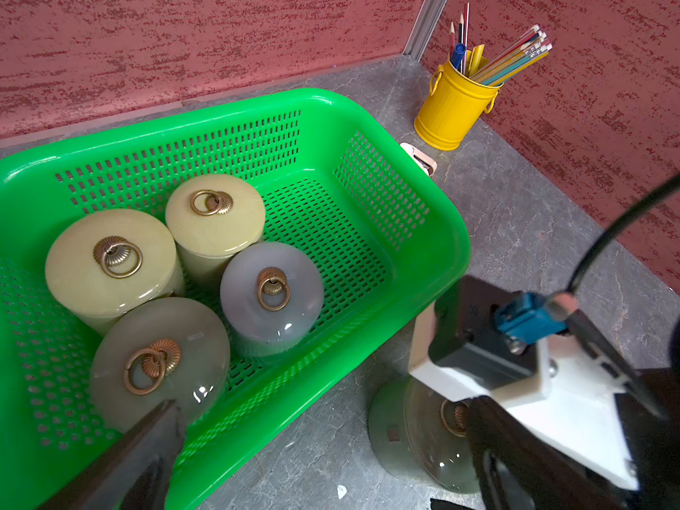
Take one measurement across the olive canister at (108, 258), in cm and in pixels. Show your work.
Real size ≈ 7.6 cm
Edge pixels: (87, 216), (133, 308)
Size in the image = sqrt((133 - 87)^2 + (308 - 216)^2) = 103 px
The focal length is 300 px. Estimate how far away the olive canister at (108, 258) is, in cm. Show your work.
Depth = focal length * real size / size in the image = 300 * 7.6 / 103 = 22.1 cm
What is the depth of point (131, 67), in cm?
39.3
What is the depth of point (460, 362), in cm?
11.8
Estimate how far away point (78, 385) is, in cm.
21.0
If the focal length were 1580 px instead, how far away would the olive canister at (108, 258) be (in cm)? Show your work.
Depth = focal length * real size / size in the image = 1580 * 7.6 / 103 = 116.6 cm
